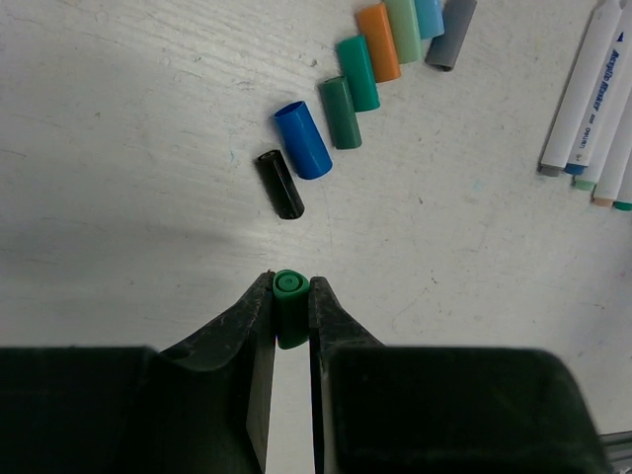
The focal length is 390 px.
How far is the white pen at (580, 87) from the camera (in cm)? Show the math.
Actual size ≈ 1.3 cm
Endpoints: (569, 83), (592, 91)
Size in the image = √((592 − 569)² + (91 − 83)²) = 24 px
Distance = focal length × actual size / size in the image = 390 × 1.3 / 24 = 21.1 cm
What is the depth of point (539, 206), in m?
0.257
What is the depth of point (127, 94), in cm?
14.2
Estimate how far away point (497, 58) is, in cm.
20.1
